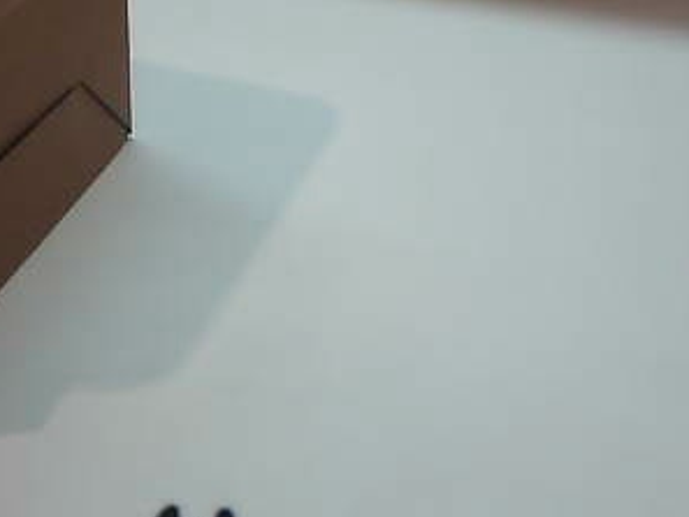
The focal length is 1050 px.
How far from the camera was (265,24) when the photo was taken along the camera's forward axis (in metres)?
0.52

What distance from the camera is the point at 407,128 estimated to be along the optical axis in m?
0.45

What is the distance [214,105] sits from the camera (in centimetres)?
45.1

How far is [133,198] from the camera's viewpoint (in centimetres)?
39.2

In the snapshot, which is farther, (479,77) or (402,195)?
(479,77)

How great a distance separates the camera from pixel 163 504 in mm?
284

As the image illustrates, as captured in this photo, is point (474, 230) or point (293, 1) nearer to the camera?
point (474, 230)

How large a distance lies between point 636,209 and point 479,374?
12.3 cm

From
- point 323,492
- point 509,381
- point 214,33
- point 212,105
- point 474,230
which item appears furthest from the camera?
point 214,33

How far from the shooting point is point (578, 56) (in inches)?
20.52

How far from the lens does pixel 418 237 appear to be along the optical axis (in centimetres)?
38.9

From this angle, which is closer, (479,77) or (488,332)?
(488,332)

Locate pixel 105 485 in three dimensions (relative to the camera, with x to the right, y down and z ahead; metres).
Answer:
(-0.064, 0.060, 0.287)

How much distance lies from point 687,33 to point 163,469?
15.39 inches

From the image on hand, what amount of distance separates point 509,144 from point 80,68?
18.5cm

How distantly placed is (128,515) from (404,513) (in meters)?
0.07

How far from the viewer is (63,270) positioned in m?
0.35

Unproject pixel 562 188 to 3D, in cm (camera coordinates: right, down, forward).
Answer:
(8.7, -2.8, 42.4)

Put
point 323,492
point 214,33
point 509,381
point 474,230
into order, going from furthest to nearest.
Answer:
point 214,33, point 474,230, point 509,381, point 323,492

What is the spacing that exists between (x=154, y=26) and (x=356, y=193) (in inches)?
6.56

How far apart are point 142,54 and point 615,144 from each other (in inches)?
8.57

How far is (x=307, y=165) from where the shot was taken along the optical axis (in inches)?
16.57

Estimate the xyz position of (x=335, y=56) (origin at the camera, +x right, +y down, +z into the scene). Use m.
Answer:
(-0.004, -0.097, 0.500)
